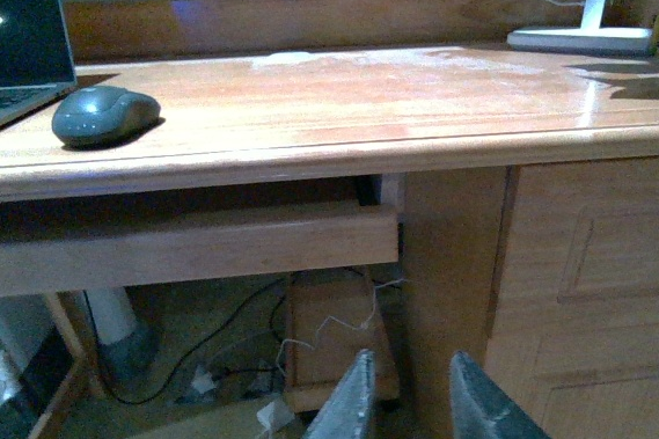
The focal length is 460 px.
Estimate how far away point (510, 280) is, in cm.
42.9
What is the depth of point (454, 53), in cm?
66.1
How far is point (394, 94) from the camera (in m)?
0.461
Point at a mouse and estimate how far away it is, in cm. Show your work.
Position in the image: (99, 115)
Edges: (53, 116), (158, 116)
Span in pixels = 158 - 53 = 105 px
Real span ~ 7.9 cm
Distance from the camera = focal length * real span / span in pixels = 460 * 7.9 / 105 = 34.6 cm
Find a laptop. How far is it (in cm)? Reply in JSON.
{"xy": [42, 74], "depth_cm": 52.7}
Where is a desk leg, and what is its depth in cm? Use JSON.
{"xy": [71, 320], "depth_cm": 100.4}
